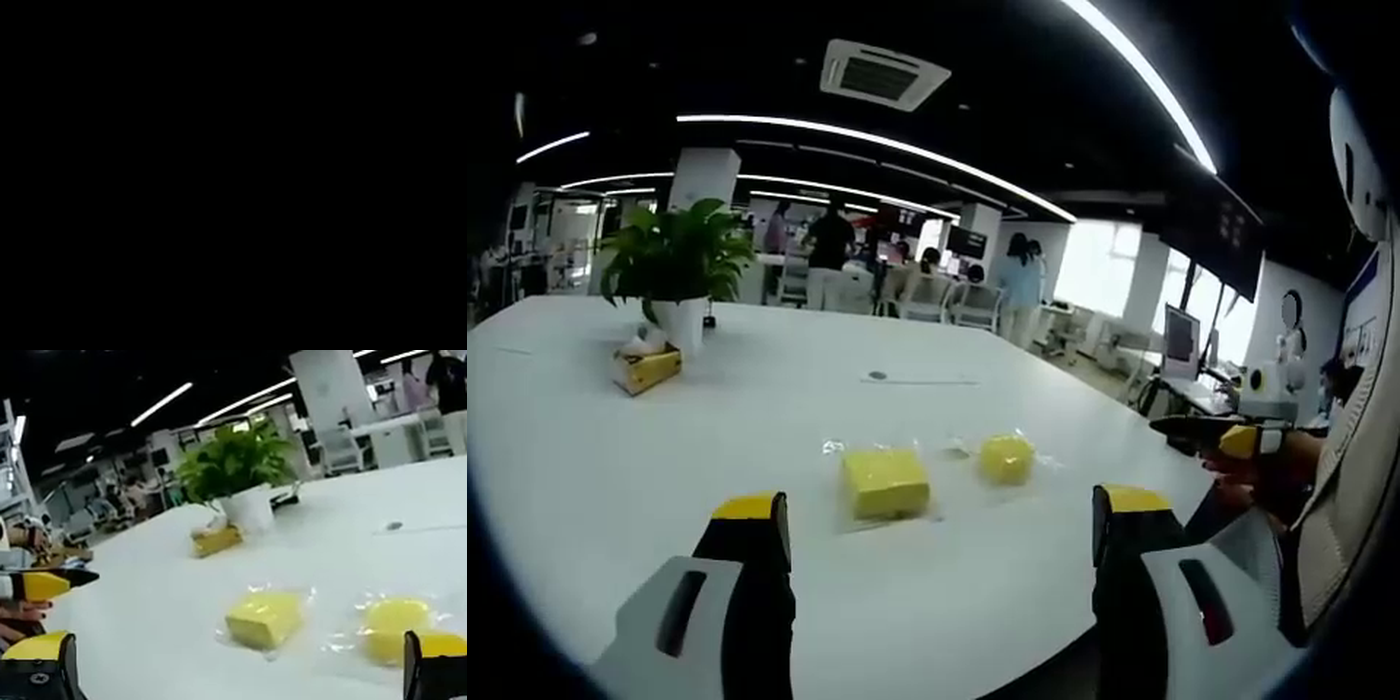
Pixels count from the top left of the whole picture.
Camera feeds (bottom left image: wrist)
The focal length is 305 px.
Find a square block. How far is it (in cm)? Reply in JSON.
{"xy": [264, 618], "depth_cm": 36.9}
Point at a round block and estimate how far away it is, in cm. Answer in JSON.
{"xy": [392, 627], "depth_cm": 26.3}
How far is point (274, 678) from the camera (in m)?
0.304
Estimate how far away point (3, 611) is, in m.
0.256
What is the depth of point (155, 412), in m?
5.345
